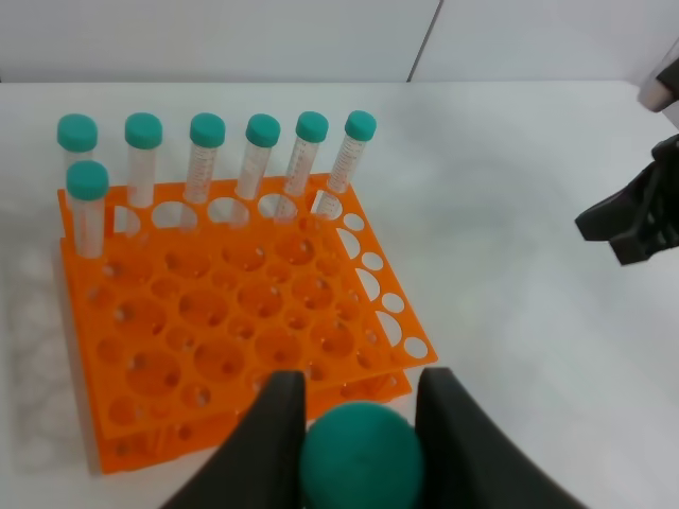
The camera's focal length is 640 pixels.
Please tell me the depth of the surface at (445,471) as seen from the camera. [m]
0.098

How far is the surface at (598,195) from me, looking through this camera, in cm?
69.0

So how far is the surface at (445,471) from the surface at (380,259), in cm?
36.8

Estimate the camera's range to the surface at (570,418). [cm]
49.0

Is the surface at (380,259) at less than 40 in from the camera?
Yep.

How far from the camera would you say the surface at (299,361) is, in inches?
15.3

